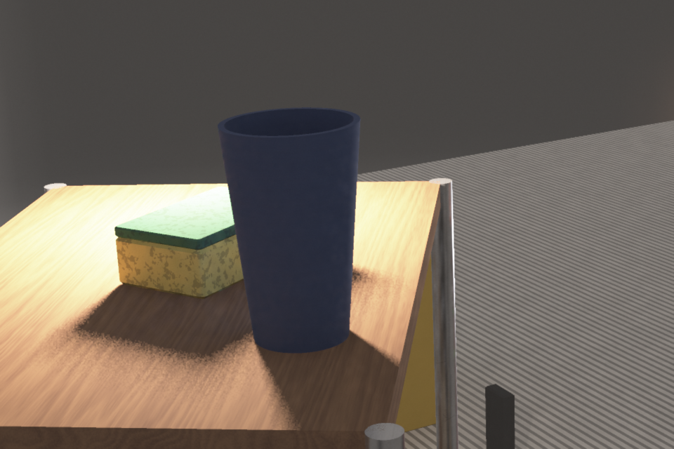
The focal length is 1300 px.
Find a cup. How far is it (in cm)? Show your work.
Pixel: (294, 221)
Edges: (288, 108), (288, 352)
Apparent size = 352 - 108 = 244 px
True size ≈ 11.9 cm
Depth = focal length × true size / apparent size = 1300 × 11.9 / 244 = 63.4 cm
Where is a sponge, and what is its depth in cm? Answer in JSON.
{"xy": [182, 247], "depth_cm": 69.0}
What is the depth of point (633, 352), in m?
3.889
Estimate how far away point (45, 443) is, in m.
0.550
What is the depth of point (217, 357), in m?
0.613
